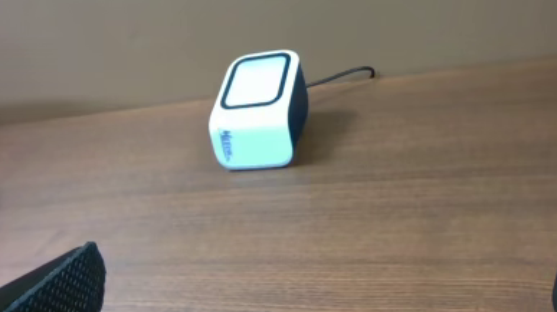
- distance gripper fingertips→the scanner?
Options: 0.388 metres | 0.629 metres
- 0.388 metres
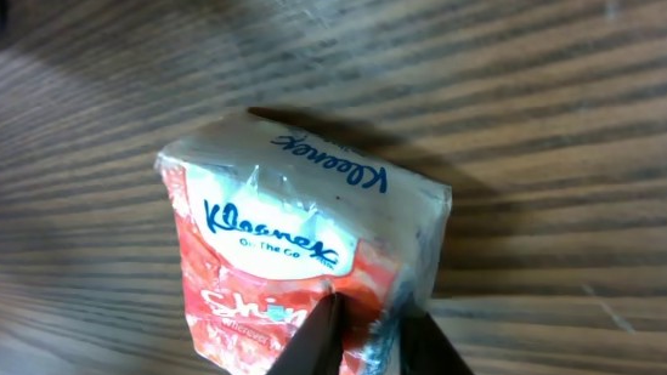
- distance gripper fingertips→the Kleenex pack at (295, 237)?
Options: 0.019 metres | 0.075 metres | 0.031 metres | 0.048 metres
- 0.031 metres
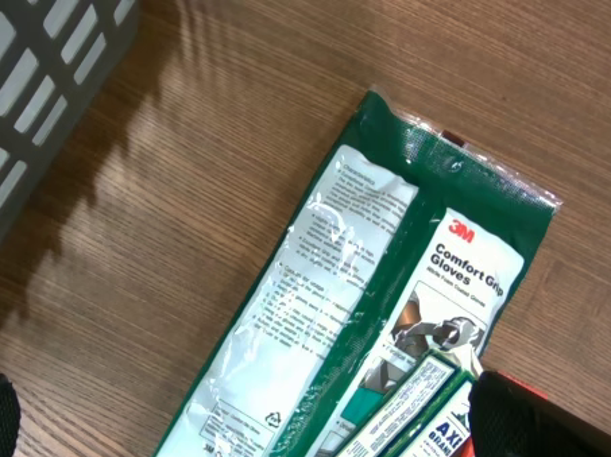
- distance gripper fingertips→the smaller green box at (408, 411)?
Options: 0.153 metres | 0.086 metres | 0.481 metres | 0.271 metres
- 0.153 metres
